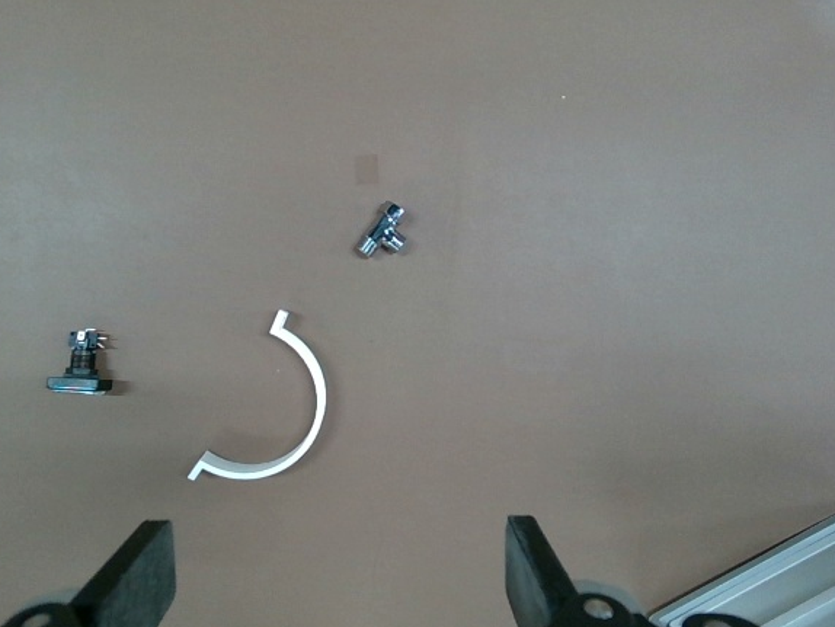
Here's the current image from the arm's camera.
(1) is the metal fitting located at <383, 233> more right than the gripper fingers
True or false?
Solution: true
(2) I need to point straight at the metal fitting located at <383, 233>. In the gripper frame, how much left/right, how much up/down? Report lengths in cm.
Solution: The gripper should go 1.4 centimeters right and 11.1 centimeters up.
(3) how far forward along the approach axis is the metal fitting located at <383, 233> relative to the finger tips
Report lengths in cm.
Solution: Roughly 41.1 centimeters.
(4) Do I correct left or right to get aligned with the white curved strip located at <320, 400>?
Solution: Left for the white curved strip located at <320, 400>.
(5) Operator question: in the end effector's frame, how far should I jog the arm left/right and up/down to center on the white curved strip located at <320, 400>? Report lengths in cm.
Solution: You'd move 4.9 centimeters left and 5.9 centimeters down.
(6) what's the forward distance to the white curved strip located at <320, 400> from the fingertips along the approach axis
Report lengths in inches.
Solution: Estimated 16.1 inches.
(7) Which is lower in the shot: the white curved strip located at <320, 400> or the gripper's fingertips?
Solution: In the shot, the gripper's fingertips appear lower than the white curved strip located at <320, 400>.
